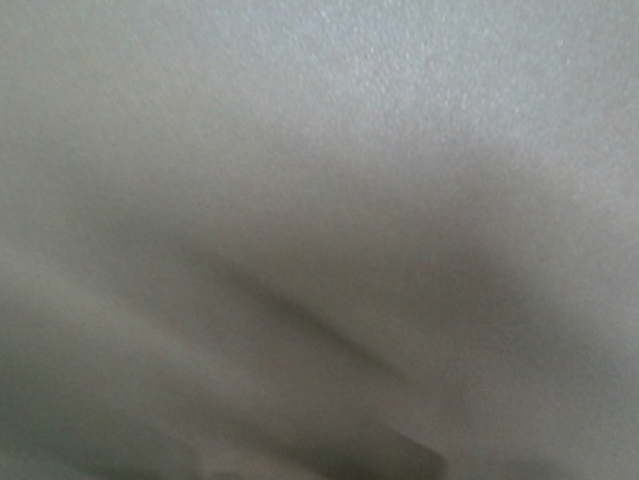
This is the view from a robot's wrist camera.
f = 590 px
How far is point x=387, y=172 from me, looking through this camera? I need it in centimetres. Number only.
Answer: 14.4
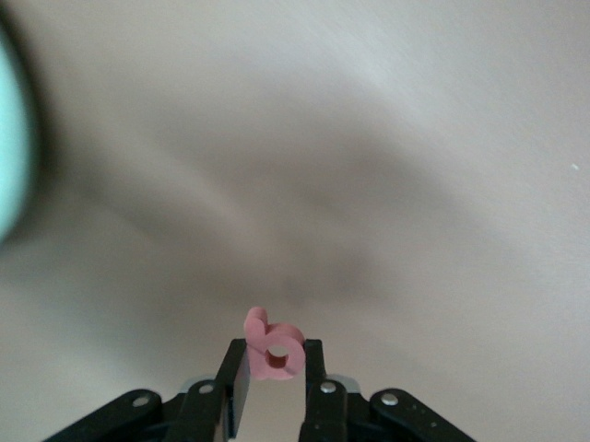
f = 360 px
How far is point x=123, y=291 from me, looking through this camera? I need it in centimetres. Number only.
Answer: 23.9
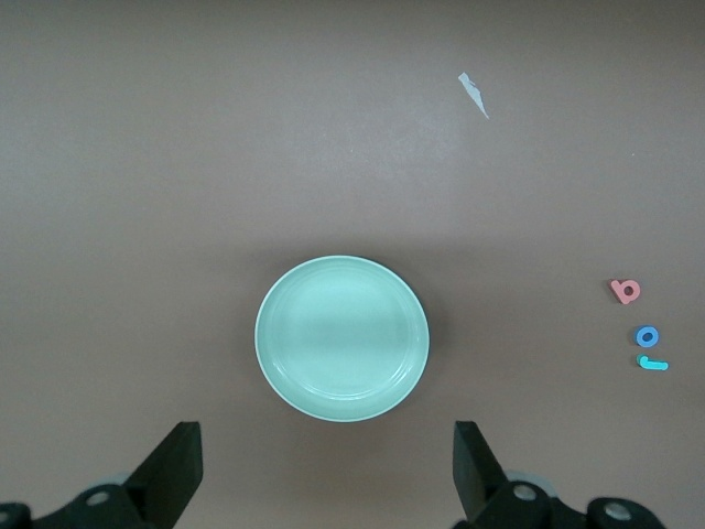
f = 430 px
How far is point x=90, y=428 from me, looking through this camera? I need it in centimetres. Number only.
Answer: 55.6
